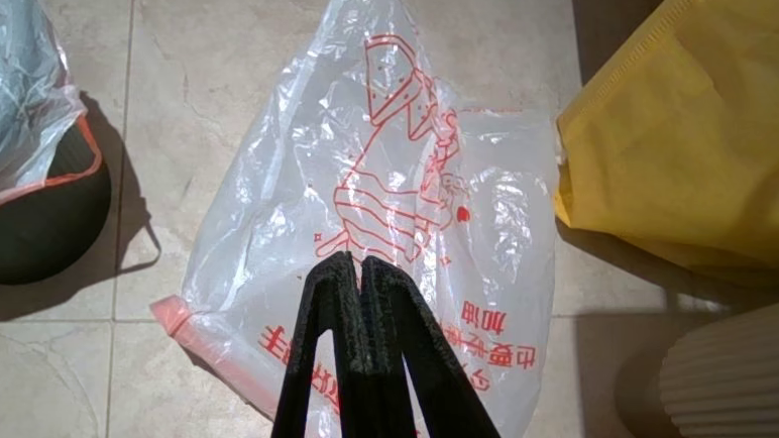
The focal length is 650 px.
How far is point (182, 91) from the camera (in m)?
0.72
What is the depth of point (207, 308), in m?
0.58
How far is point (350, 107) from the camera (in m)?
0.63
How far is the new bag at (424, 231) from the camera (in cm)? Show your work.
Actual size: about 32.8 cm
Edges: (246, 134), (552, 302)
Size in the image = sqrt((552 - 246)^2 + (302 - 134)^2) = 349 px
Depth = focal length * actual size / size in the image = 650 * 32.8 / 349 = 61.1 cm
